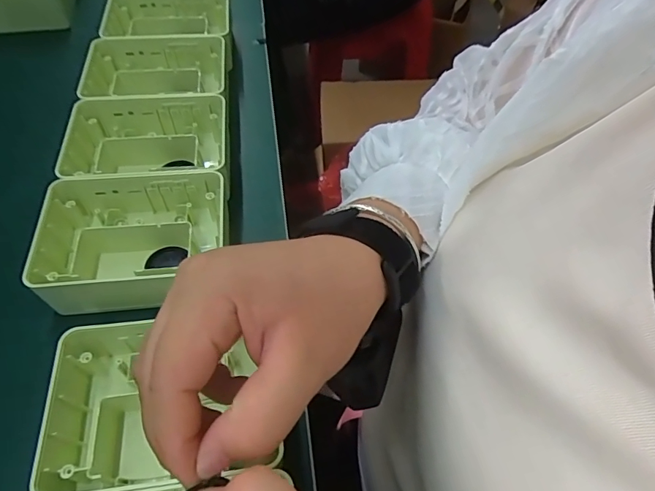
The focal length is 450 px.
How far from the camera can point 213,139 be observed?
1.563ft

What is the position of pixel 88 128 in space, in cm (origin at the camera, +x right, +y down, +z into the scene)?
(-22.9, -11.2, 43.2)

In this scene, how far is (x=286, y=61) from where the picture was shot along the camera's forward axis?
5.191 ft

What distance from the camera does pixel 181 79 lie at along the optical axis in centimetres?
49.4

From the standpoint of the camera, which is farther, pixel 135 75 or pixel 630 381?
pixel 135 75

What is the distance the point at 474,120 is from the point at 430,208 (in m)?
0.10

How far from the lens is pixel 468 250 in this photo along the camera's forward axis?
22.7cm

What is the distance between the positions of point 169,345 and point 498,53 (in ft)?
0.94

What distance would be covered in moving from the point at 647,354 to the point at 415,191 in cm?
14.0

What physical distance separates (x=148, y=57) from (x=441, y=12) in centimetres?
125.9

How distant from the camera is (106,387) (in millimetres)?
326

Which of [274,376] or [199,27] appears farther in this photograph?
[199,27]

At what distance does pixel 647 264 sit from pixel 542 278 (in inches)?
1.55

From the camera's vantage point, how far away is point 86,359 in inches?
12.10

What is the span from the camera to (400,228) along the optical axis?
240 millimetres

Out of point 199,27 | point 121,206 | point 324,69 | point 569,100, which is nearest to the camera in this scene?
point 569,100

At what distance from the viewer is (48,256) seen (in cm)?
35.2

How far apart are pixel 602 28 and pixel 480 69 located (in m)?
0.14

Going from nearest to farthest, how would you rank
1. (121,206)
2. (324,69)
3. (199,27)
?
(121,206)
(199,27)
(324,69)

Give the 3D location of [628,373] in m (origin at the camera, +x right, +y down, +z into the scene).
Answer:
(0.104, 0.044, 0.155)

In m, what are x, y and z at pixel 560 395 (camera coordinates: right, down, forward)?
(0.090, 0.058, 0.173)

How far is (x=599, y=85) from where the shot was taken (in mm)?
186

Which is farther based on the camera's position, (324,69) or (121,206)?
(324,69)
